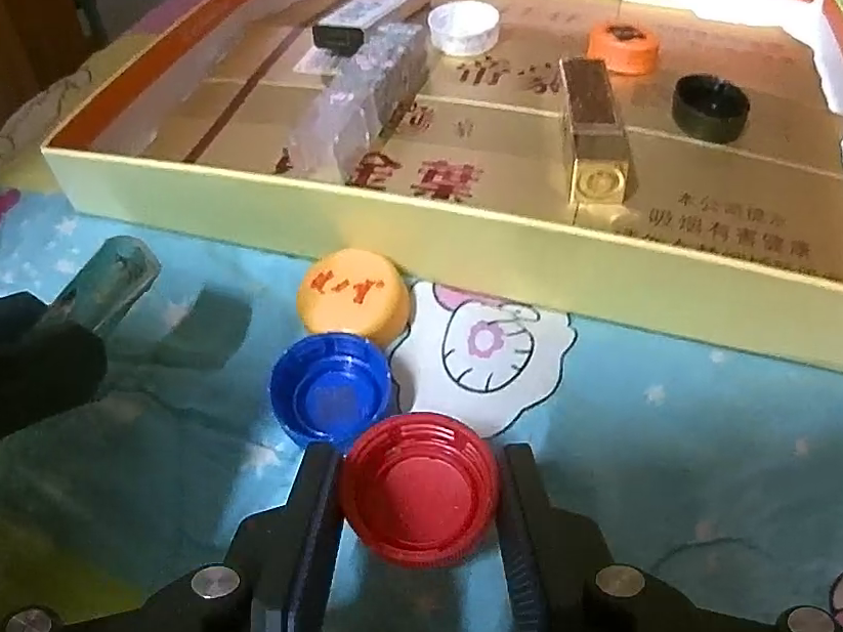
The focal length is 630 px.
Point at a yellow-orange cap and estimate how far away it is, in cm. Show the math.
Position in the image: (352, 291)
Endpoints: (301, 283), (409, 306)
Apparent size = sqrt((409 - 301)**2 + (306 - 283)**2) = 110 px
Real size ~ 3.1 cm
Depth = focal length * real size / apparent size = 630 * 3.1 / 110 = 17.8 cm
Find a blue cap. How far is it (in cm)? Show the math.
Position in the image: (330, 383)
Endpoints: (284, 428), (375, 346)
Apparent size = sqrt((375 - 284)**2 + (428 - 346)**2) = 122 px
Real size ~ 3.0 cm
Depth = focal length * real size / apparent size = 630 * 3.0 / 122 = 15.5 cm
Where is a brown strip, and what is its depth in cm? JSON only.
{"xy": [290, 37], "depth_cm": 28.3}
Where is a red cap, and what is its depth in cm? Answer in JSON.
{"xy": [421, 480], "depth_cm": 12.4}
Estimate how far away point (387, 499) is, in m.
0.123
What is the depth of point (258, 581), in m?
0.079
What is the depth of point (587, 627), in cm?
7.3
